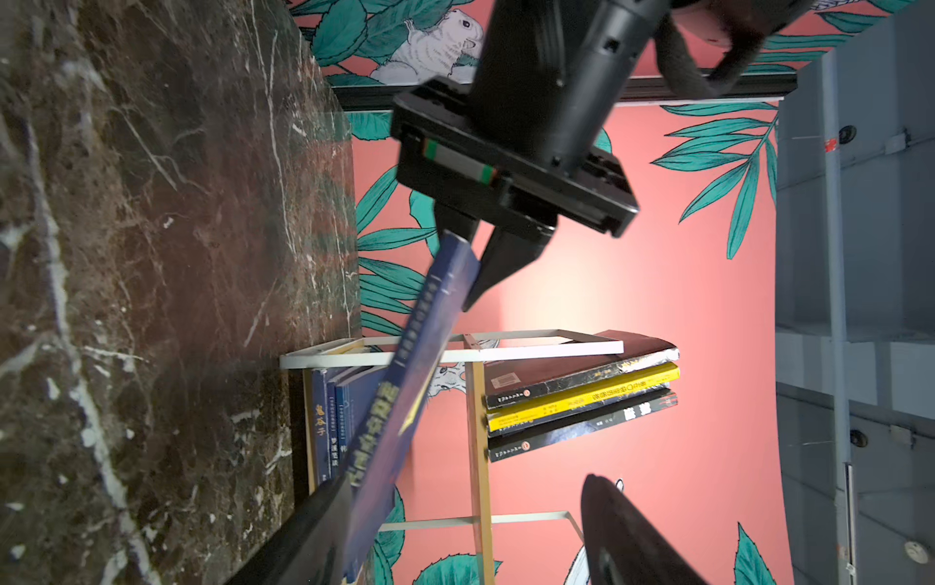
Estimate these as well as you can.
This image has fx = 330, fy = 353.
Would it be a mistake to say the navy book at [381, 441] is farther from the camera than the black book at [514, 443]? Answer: Yes
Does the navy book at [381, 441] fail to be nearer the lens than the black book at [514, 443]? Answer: No
